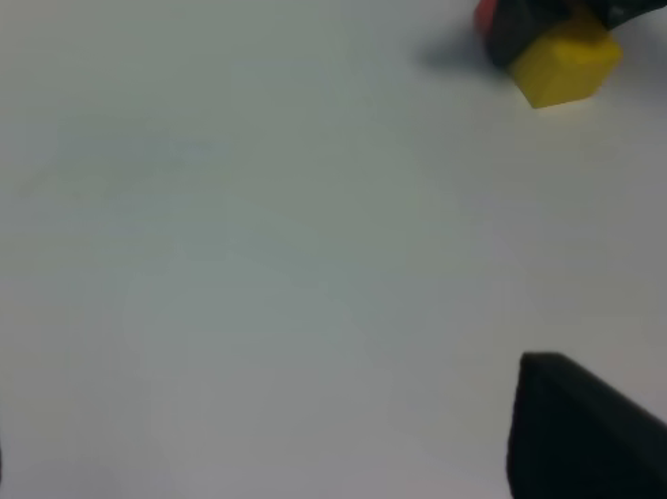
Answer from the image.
What's the remaining forward stroke to the yellow block seen at (568, 63)?
[a] 48.3 cm
[b] 32.0 cm
[c] 73.0 cm
Answer: [b] 32.0 cm
Does the end effector need a leftward or rightward shift to align with the yellow block seen at (568, 63)?
[a] right
[b] left
Answer: [a] right
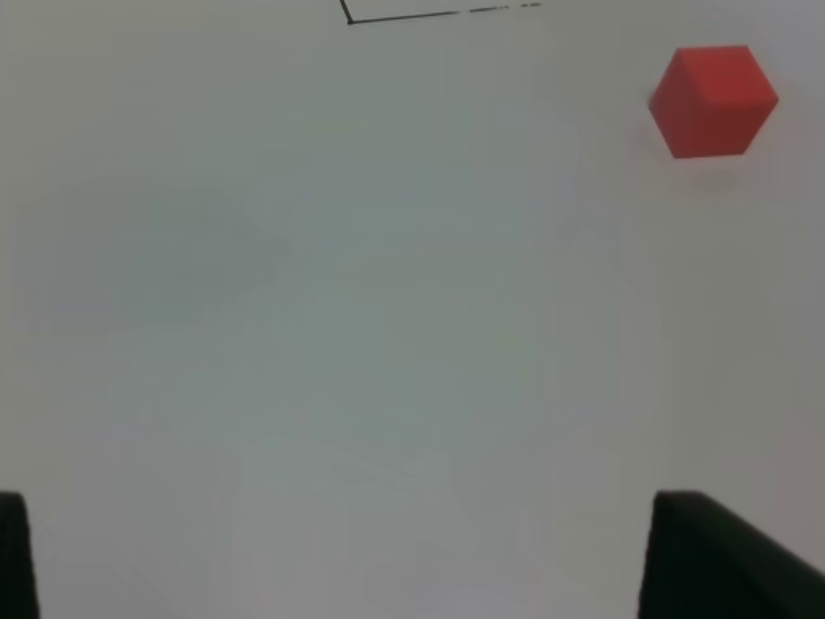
What's the remaining forward stroke to the red block?
[a] 34.4 cm
[b] 205.7 cm
[c] 62.4 cm
[d] 113.3 cm
Answer: [a] 34.4 cm
Does the end effector need a leftward or rightward shift to align with the red block?
[a] right
[b] left
Answer: [a] right
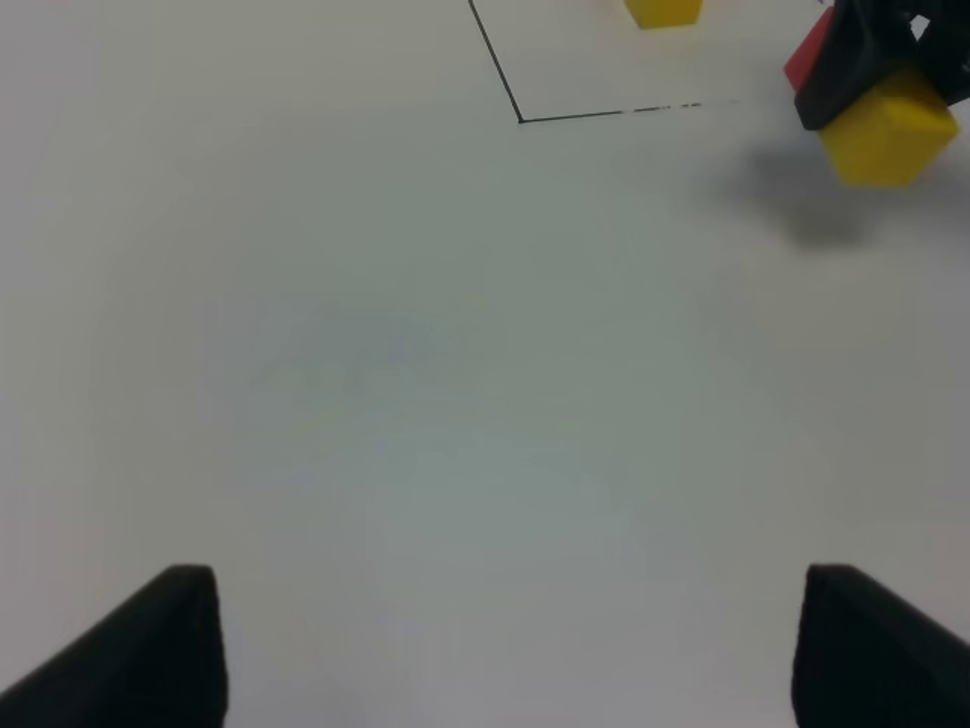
What's the remaining forward stroke to the yellow block seen at (887, 137)?
[a] 70.5 cm
[b] 20.3 cm
[c] 46.5 cm
[d] 30.7 cm
Answer: [d] 30.7 cm
Does the end effector need a leftward or rightward shift to align with the yellow block seen at (887, 137)?
[a] right
[b] left
Answer: [a] right
